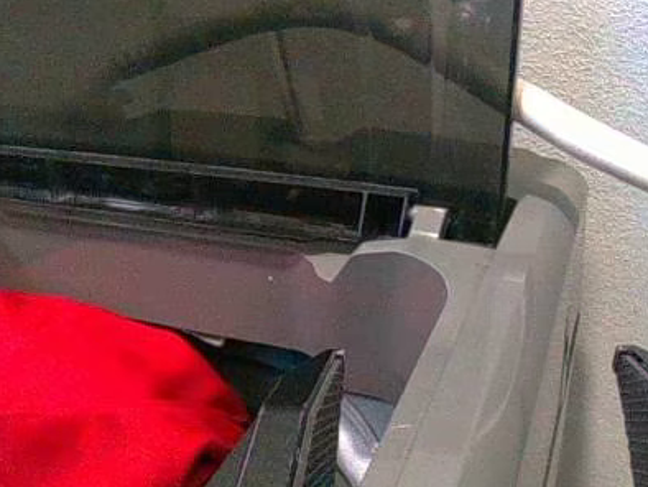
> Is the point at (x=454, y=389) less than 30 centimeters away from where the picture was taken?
Yes.
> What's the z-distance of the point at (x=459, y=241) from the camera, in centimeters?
29.3 centimeters.
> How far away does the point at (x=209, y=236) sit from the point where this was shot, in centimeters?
36.1 centimeters.
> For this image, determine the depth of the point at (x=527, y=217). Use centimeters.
29.0 centimeters.
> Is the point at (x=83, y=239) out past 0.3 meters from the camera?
Yes.
